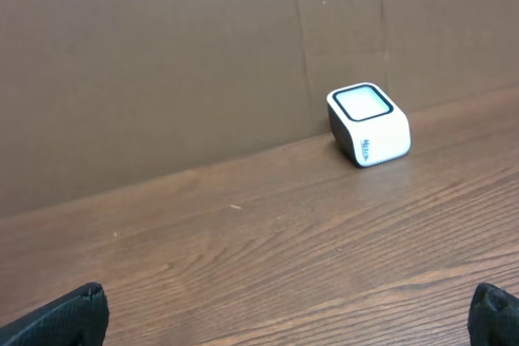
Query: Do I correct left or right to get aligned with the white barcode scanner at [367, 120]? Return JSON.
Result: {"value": "right"}
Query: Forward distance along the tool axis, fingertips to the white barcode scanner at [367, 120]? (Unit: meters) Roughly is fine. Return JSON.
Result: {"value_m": 0.41}
